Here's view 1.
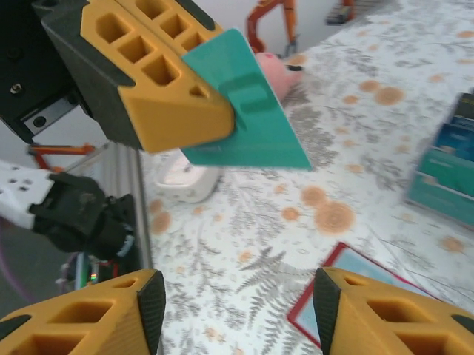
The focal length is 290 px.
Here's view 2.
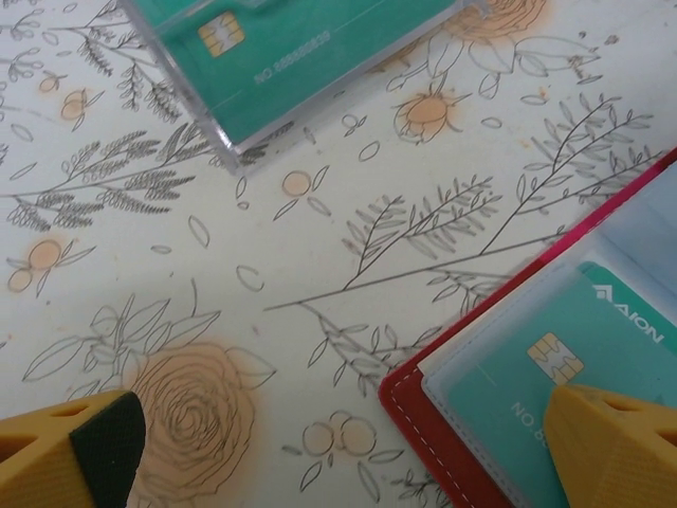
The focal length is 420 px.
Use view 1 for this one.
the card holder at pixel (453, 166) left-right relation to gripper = right
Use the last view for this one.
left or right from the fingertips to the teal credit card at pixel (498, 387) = right
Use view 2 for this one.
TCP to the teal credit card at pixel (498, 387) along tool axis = 0.9 centimeters
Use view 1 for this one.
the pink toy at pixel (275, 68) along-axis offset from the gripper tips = 43.4 centimeters
